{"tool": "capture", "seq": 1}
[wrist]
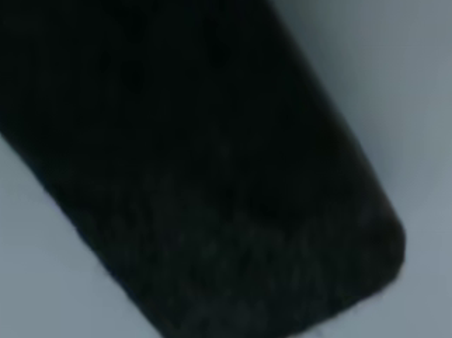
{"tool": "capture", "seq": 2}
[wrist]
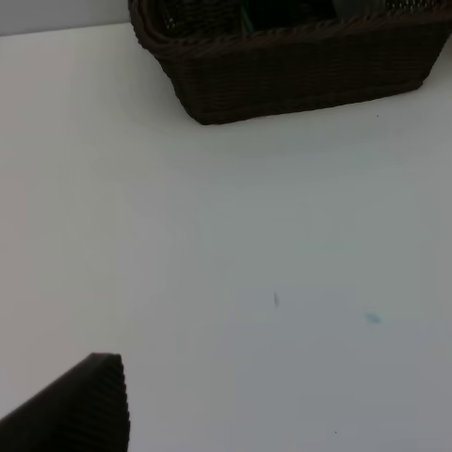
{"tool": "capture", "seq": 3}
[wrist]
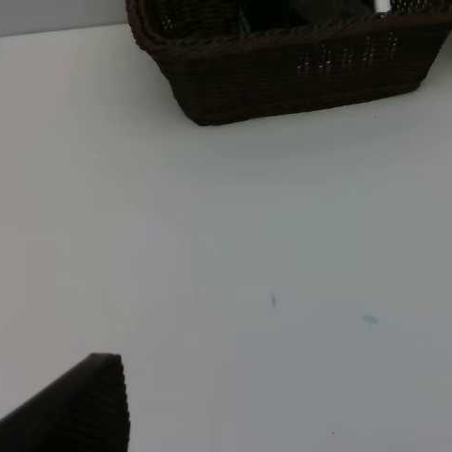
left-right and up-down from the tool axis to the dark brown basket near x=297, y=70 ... 5 mm to the left, then 6 mm up.
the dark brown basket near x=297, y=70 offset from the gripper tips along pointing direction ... 420 mm.
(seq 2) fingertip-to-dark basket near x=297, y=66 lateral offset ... 5 mm to the left.
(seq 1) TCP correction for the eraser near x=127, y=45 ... 13 mm to the left, then 27 mm up.
